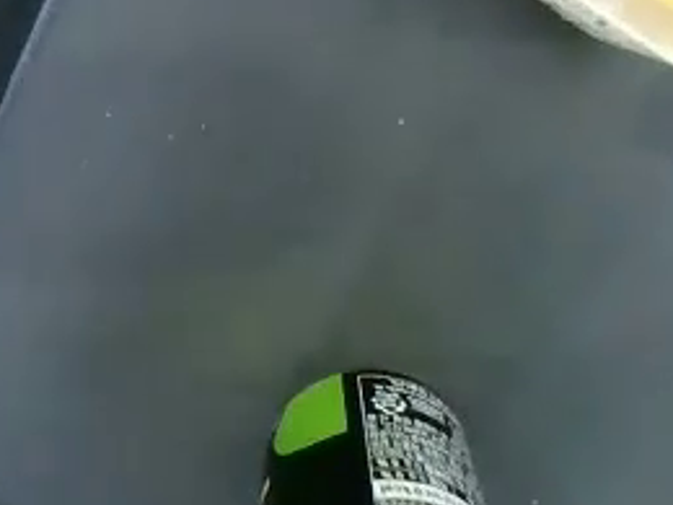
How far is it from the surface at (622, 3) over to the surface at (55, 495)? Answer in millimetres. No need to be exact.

188 millimetres

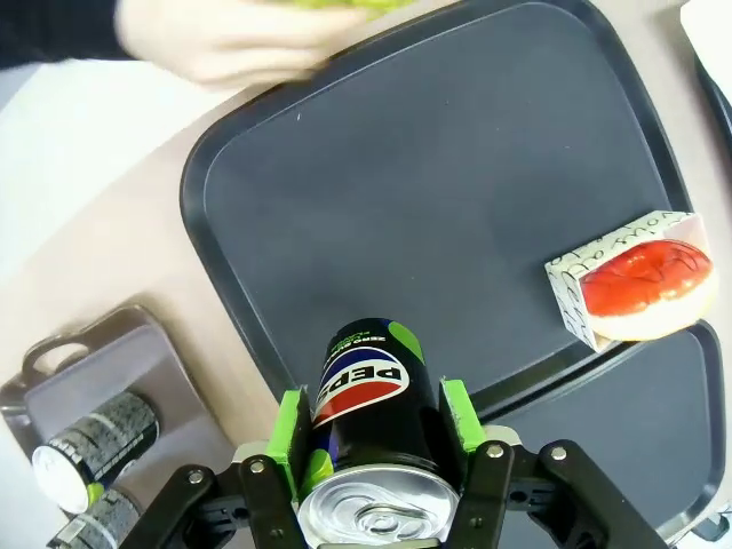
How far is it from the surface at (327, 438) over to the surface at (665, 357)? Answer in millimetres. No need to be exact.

288 millimetres

